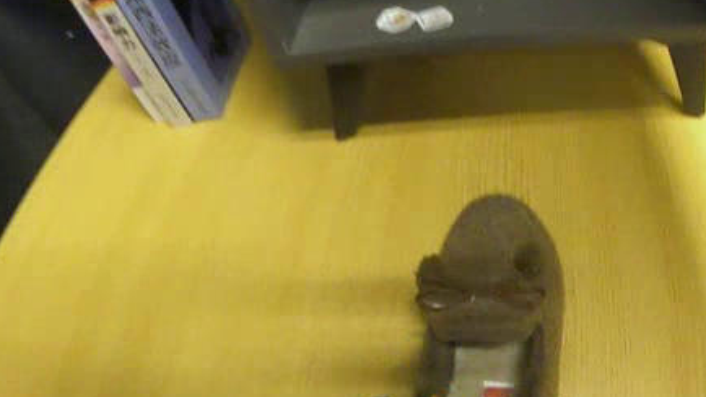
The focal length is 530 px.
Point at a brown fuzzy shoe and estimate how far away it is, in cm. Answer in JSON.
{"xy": [488, 280], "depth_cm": 31.1}
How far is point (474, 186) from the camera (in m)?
0.443
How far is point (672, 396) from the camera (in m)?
0.289
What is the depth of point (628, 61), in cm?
50.5
